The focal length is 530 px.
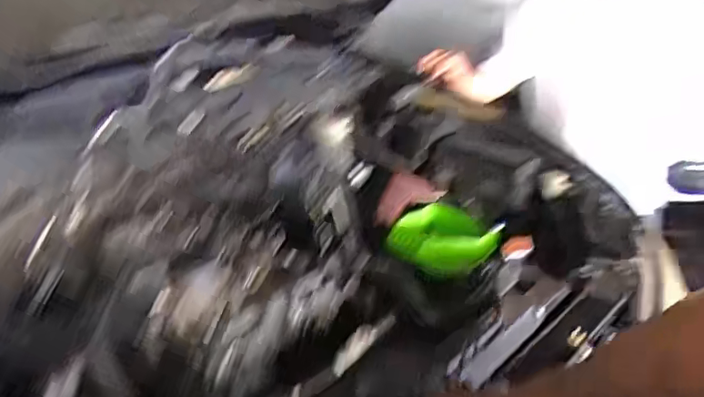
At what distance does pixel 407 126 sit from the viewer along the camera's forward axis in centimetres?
131.3

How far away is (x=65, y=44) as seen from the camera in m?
0.903

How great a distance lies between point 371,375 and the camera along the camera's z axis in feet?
2.231

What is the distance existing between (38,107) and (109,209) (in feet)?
0.725

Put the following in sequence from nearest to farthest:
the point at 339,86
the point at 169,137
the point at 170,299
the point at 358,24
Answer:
the point at 170,299
the point at 169,137
the point at 358,24
the point at 339,86

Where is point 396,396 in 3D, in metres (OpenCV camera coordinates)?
(0.055, 0.249, 0.666)

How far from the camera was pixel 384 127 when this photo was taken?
1.300 metres

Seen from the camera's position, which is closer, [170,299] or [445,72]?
[170,299]

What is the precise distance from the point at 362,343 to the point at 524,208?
67.3 centimetres

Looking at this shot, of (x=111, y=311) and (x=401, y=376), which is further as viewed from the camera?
(x=111, y=311)

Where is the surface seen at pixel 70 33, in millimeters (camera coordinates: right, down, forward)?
(-472, -277, 887)

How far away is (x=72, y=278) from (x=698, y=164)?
2592mm

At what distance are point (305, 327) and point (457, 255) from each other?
0.473 metres

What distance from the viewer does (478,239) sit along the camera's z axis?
1142 mm

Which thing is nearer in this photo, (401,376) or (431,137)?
(401,376)

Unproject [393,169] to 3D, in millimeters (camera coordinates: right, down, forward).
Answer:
(104, -72, 1326)

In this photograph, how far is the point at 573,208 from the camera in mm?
1217

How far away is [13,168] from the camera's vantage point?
0.976 metres

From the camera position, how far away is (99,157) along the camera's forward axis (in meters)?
0.949

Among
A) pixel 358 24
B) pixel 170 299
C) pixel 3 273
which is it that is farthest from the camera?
pixel 358 24

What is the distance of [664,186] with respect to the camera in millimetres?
2546

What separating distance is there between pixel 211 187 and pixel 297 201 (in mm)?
199

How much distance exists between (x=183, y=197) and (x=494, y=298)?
2.404ft
